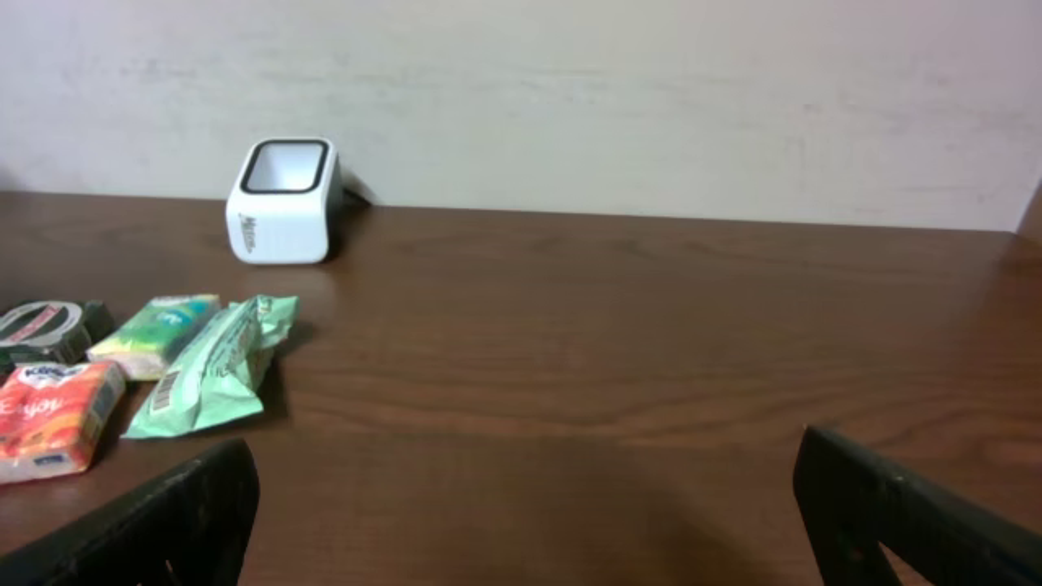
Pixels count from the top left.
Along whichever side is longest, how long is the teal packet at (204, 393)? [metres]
Looks like 0.105 m.
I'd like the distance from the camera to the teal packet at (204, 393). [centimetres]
Close to 29.8 cm.
